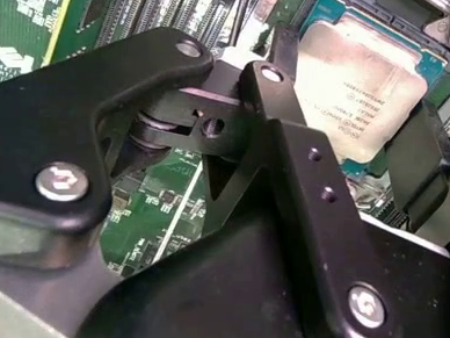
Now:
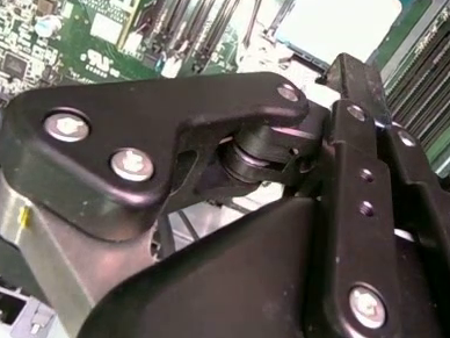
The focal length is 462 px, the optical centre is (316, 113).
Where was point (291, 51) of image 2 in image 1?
hidden
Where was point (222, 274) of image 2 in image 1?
on the gripper
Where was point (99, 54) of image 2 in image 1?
hidden
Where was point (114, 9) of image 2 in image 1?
hidden
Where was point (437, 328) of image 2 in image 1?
on the gripper
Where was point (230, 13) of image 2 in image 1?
hidden
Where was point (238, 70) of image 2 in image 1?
hidden
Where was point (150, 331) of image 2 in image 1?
on the gripper
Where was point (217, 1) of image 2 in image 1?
hidden
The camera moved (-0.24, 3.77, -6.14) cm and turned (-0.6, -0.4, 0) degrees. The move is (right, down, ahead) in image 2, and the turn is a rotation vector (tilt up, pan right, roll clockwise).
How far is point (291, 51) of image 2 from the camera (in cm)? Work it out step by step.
Match in image 1: hidden, so can't triangulate
Estimated depth: about 22.7 cm
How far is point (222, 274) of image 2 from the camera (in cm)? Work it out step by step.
Match in image 1: it moves with the camera, so can't triangulate
Estimated depth: about 6.7 cm
